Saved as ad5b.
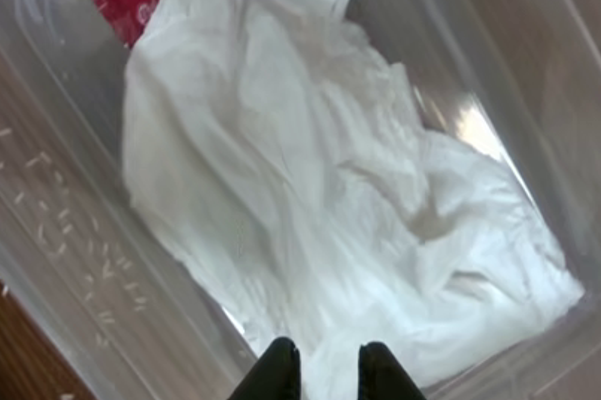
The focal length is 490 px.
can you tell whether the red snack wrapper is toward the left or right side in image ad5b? Left.
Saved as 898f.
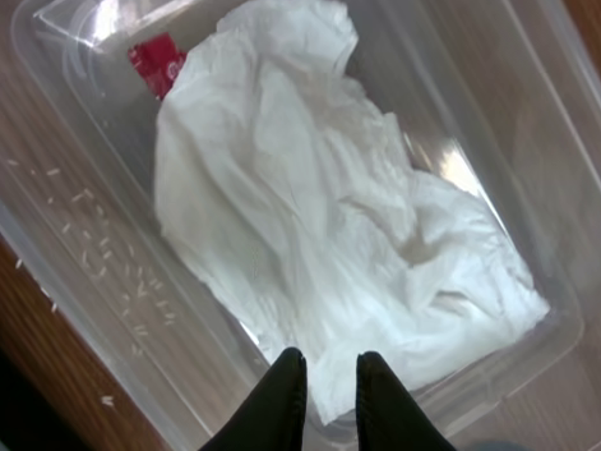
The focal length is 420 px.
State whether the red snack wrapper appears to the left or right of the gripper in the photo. Left.
